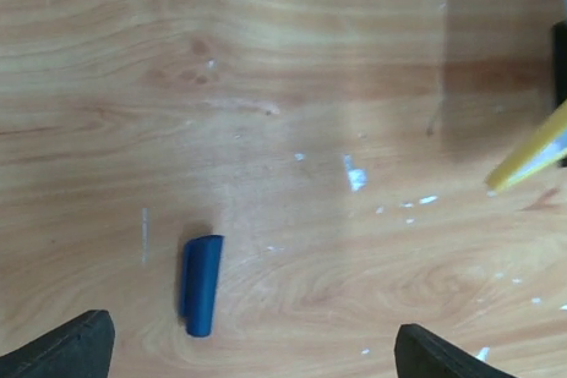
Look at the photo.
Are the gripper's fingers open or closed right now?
The gripper is open.
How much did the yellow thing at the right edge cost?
I can't tell from the photo.
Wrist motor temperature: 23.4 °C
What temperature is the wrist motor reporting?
The wrist motor is reporting 23.4 °C.
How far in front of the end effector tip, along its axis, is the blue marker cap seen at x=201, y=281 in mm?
46mm
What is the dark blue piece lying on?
A wood-grain surface.
